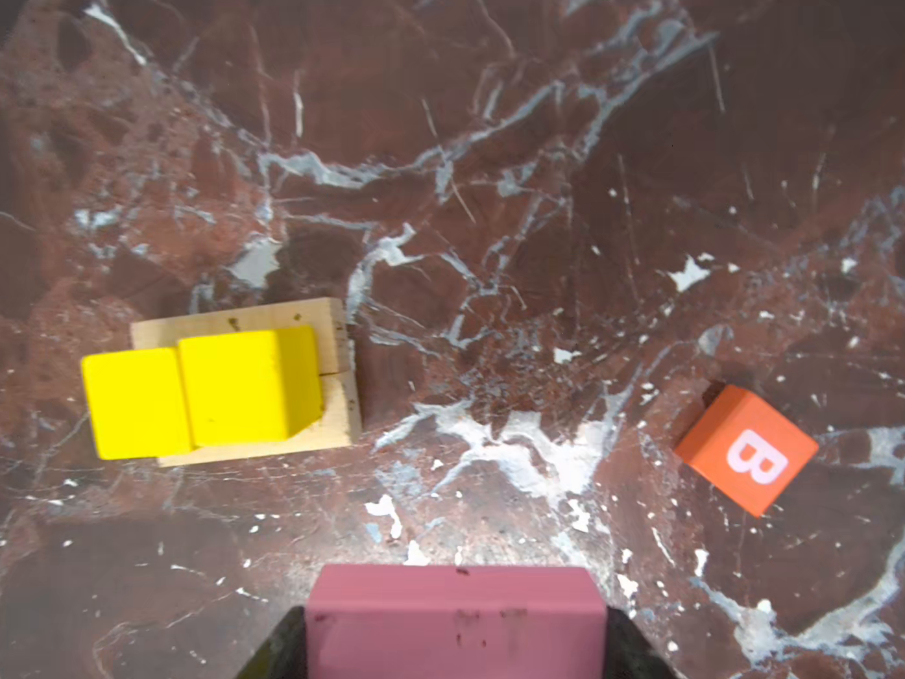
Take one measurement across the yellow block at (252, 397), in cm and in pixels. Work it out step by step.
Physical span ≈ 3.0 cm
Opposite edges: (246, 332), (257, 442)
Span in the image = √((257 − 246)² + (442 − 332)²) = 111 px
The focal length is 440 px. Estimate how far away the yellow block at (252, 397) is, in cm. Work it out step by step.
Depth = focal length × physical span ÷ span in the image = 440 × 3.0 ÷ 111 = 11.9 cm
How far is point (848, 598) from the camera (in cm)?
16.4
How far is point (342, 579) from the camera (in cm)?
9.6
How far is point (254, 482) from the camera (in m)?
0.178
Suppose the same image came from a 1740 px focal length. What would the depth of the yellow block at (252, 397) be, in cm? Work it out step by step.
Depth = focal length × physical span ÷ span in the image = 1740 × 3.0 ÷ 111 = 47.0 cm
